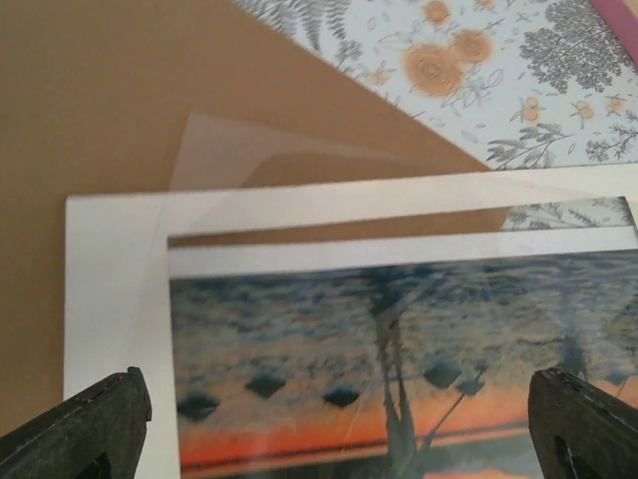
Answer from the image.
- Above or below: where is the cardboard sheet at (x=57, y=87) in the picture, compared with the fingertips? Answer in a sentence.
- In the picture, the cardboard sheet at (x=57, y=87) is above the fingertips.
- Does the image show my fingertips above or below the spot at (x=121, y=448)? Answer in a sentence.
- The fingertips appear above the spot at (x=121, y=448) in the image.
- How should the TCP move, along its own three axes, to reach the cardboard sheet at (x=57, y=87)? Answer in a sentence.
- Travel 17.0 cm to the left, 4.5 cm up and 20.2 cm forward.
